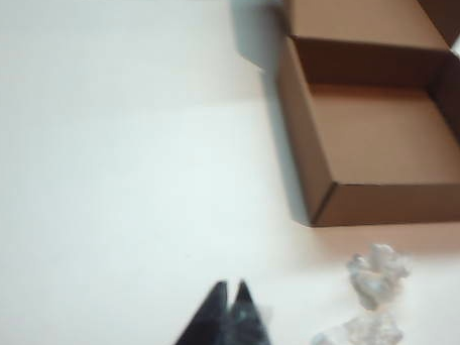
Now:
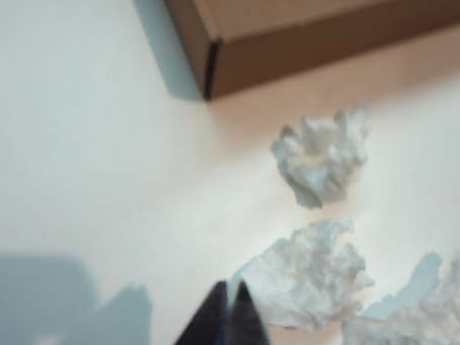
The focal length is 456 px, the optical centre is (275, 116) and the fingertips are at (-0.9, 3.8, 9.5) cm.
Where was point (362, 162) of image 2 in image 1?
[408, 274]
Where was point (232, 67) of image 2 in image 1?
[338, 202]
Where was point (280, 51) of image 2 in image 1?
[364, 201]
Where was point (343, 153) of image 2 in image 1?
[396, 264]
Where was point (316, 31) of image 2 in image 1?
[387, 193]
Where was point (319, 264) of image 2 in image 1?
[373, 333]
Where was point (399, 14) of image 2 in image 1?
[435, 197]
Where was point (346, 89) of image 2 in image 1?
[398, 241]
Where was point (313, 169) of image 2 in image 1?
[374, 280]
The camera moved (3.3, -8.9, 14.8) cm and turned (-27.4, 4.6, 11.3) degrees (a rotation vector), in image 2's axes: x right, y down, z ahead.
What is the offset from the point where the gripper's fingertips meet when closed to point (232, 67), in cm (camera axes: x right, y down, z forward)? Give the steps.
Match in image 1: (338, 202)
Lens distortion: small
Corrected for the turn = (338, 202) rotated by (27.4, -4.6, -11.3) degrees = (296, -30)
Disparity in y = -30 - 67 = -97 px
Pixels from centre = -30 - 116 = -146 px
Depth = (focal length × move down - pixels from centre × move ahead) / disparity = (456 × (-8.9) - (-146) × 14.8) / (-97) = (-4058.4 - (-2160.8)) / (-97) = -1897.6 / (-97) = 19.6 cm
Right of the camera = (x - centre x) × depth / focal length = (232 - 275) × 19.6 / 456 = -1.8 cm
Down from the camera = (y - centre y) × depth / focal length = (67 - 116) × 19.6 / 456 = -2.1 cm
Offset = (right, down, depth) - fingertips = (-1.8, -2.1, 19.6) - (-0.9, 3.8, 9.5) = (-0.9, -5.9, 10.1) cm
Between the fingers? no
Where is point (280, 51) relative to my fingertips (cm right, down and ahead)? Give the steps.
Match in image 1: (364, 201)
Lens distortion: small
Corrected for the turn = (364, 201) rotated by (27.4, -4.6, -11.3) degrees = (322, -37)
Disparity in y = -37 - 51 = -88 px
Pixels from centre = -37 - 116 = -153 px
Depth = (focal length × move down - pixels from centre × move ahead) / disparity = (456 × (-8.9) - (-153) × 14.8) / (-88) = (-4058.4 - (-2264.4)) / (-88) = -1794 / (-88) = 20.4 cm
Right of the camera = (x - centre x) × depth / focal length = (280 - 275) × 20.4 / 456 = 0.2 cm
Down from the camera = (y - centre y) × depth / focal length = (51 - 116) × 20.4 / 456 = -2.9 cm
Offset = (right, down, depth) - fingertips = (0.2, -2.9, 20.4) - (-0.9, 3.8, 9.5) = (1.1, -6.7, 10.9) cm
Between the fingers? no
